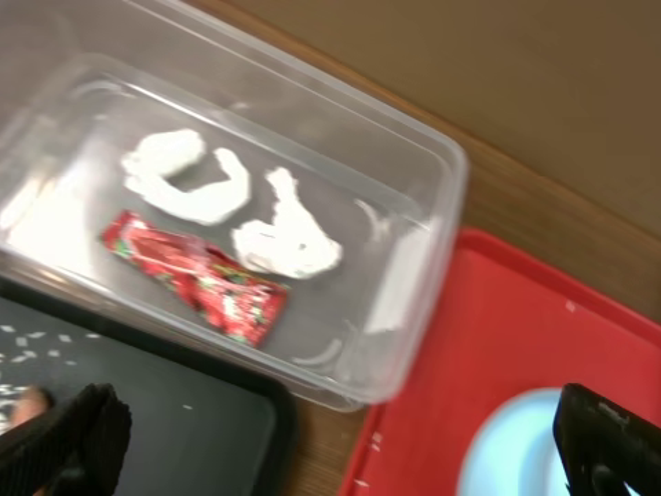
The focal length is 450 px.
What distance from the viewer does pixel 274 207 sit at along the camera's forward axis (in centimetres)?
35.4

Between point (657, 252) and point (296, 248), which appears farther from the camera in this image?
point (657, 252)

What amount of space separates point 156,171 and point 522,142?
334mm

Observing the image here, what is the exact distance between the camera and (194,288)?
0.321 m

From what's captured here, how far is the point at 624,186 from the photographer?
0.426 m

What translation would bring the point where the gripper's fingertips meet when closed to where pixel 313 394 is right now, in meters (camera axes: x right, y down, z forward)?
(-0.014, 0.074, 0.234)

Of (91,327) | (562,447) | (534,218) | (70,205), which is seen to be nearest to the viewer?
(562,447)

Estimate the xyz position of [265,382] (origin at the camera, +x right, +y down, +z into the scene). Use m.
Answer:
(-0.044, 0.091, 0.305)

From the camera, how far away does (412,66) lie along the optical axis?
408 mm

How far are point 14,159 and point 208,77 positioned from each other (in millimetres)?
155

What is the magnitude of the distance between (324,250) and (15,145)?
0.798 ft

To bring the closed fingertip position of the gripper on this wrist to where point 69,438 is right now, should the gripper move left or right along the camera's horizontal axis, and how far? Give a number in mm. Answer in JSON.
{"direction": "left", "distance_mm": 47}

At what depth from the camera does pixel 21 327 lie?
0.986ft

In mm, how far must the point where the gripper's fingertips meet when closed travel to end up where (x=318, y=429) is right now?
249

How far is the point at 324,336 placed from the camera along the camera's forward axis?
1.123 feet

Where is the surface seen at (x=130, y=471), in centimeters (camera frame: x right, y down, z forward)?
(-12.9, 14.4, 28.8)

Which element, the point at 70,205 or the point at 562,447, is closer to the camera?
the point at 562,447

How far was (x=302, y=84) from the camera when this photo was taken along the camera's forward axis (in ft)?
1.019

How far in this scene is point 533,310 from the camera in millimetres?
395

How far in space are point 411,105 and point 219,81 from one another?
194 millimetres

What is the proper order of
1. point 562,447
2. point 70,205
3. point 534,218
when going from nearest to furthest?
point 562,447
point 70,205
point 534,218

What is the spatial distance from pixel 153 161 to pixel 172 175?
0.077ft

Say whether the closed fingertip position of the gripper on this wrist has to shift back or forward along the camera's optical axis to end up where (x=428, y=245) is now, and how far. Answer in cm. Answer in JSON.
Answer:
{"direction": "forward", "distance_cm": 19.1}

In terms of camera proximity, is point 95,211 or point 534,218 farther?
point 534,218

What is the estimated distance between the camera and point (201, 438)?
11.97 inches

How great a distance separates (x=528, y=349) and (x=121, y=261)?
336mm

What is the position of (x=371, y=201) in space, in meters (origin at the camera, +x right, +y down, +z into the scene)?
(0.036, -0.040, 0.388)
